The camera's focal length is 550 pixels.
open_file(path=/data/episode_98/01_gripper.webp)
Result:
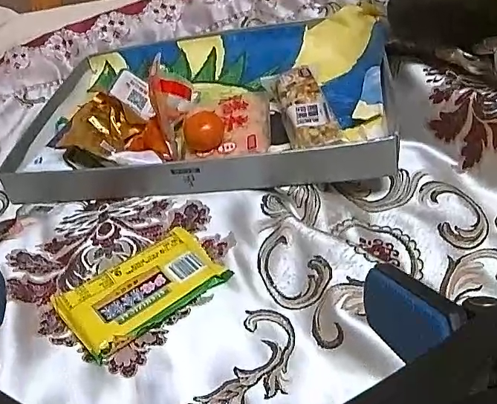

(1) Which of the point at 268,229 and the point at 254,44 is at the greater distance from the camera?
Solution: the point at 254,44
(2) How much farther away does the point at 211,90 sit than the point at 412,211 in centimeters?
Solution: 17.1 centimetres
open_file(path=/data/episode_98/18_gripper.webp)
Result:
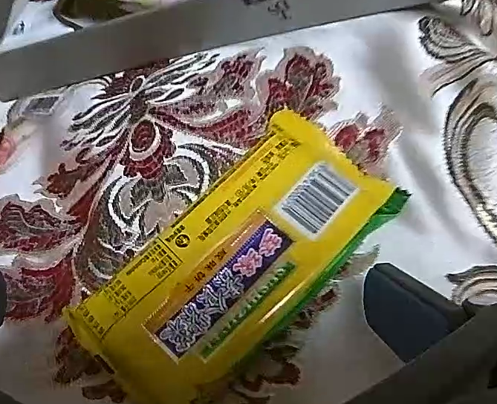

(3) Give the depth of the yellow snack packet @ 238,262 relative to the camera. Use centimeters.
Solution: 17.7 centimetres
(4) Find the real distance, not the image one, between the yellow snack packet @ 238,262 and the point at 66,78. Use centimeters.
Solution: 16.5 centimetres
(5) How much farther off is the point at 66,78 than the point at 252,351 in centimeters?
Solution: 11.4 centimetres
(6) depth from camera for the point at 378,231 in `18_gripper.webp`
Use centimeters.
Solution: 18.3 centimetres
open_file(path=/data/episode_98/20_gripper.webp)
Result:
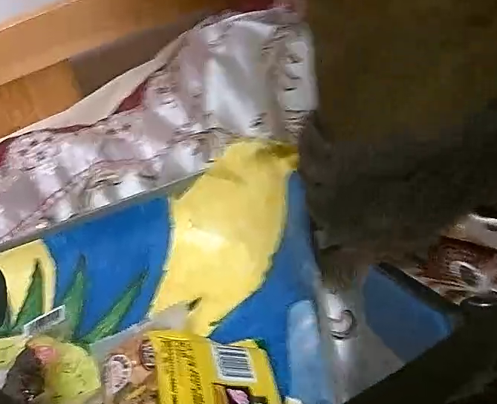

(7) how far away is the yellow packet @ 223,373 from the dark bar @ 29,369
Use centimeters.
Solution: 12.2 centimetres
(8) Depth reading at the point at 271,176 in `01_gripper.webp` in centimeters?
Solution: 43.4 centimetres
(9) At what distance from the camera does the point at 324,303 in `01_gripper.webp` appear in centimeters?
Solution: 33.9 centimetres
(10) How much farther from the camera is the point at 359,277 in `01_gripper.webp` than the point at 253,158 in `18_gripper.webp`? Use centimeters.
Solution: 15.2 centimetres
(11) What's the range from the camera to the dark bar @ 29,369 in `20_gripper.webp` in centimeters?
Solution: 28.3 centimetres
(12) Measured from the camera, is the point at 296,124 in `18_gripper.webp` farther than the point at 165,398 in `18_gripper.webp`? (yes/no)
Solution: yes
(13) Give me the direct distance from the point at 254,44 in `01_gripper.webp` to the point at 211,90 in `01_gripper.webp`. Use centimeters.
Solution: 8.1 centimetres
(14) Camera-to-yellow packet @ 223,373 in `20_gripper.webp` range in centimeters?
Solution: 23.2 centimetres
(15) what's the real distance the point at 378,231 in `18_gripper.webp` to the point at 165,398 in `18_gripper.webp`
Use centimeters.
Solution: 8.6 centimetres
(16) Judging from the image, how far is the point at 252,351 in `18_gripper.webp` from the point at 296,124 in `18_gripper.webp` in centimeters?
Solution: 8.2 centimetres
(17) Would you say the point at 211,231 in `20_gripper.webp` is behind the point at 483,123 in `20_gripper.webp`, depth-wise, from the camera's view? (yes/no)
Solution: yes
